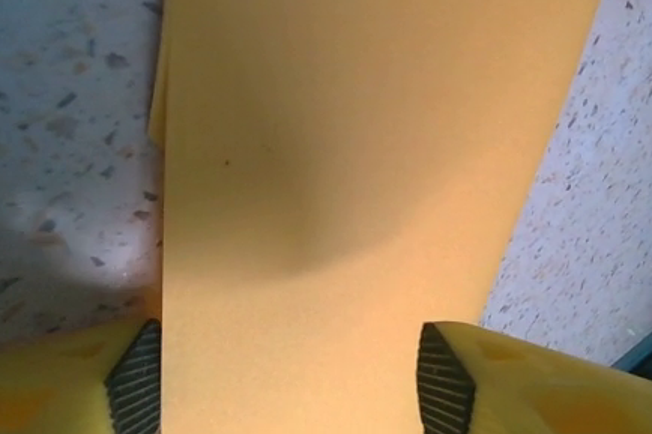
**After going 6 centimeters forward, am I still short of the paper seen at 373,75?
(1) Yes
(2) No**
(2) No

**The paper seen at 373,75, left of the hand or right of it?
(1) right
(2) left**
(1) right

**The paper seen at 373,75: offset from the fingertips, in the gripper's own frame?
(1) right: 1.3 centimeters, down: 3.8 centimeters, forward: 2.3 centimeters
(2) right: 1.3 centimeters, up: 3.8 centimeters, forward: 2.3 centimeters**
(2) right: 1.3 centimeters, up: 3.8 centimeters, forward: 2.3 centimeters

